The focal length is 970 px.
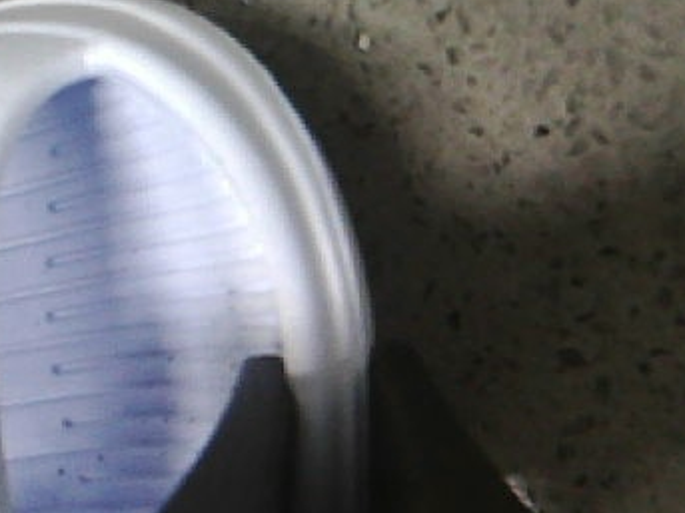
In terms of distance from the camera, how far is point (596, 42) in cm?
12.9

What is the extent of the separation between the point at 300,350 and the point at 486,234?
0.038m

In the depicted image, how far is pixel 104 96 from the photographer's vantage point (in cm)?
14.0

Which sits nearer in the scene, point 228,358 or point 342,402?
point 342,402

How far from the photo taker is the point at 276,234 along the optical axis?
0.118 metres

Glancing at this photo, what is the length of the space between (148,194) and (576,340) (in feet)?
0.208

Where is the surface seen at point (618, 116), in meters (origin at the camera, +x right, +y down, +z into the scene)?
(0.036, -0.018, 0.128)

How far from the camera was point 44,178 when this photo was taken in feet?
0.488

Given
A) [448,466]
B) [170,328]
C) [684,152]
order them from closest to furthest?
[448,466], [684,152], [170,328]

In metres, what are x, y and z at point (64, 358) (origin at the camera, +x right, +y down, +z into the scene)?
(-0.043, 0.016, 0.153)

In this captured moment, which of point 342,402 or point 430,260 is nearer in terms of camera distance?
point 342,402

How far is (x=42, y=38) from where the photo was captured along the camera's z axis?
13.8 centimetres

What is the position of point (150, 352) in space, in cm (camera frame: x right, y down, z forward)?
(-2.8, 1.4, 14.7)

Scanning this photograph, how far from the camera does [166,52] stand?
0.131 metres

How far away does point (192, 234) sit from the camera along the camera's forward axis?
0.141 meters

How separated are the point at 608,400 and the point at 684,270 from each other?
0.065 ft

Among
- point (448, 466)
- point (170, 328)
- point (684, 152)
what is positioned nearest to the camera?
point (448, 466)

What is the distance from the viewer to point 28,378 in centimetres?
15.6

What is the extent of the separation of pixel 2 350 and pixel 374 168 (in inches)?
2.59

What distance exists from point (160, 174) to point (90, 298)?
0.024 m

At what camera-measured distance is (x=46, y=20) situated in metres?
0.143

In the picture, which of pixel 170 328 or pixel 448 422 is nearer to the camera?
pixel 448 422
